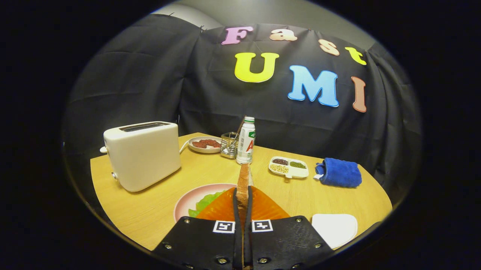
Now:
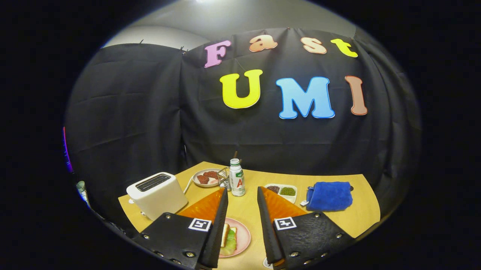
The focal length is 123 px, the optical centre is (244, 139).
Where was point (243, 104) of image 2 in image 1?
[254, 79]
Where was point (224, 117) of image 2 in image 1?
[231, 89]
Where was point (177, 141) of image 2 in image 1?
[172, 110]
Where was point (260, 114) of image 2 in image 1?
[269, 91]
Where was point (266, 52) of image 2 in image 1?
[285, 43]
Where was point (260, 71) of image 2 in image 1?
[277, 55]
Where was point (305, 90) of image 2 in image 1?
[315, 79]
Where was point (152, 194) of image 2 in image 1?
[138, 137]
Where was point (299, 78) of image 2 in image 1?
[311, 69]
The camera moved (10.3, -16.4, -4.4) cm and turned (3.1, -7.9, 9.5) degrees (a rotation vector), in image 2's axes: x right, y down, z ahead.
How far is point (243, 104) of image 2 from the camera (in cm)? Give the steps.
In image 1: (254, 79)
Lens distortion: too large to triangulate
Depth by eye ~ 79.2 cm
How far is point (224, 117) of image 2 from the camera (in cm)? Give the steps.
In image 1: (231, 89)
Lens distortion: too large to triangulate
Depth by eye ~ 86.4 cm
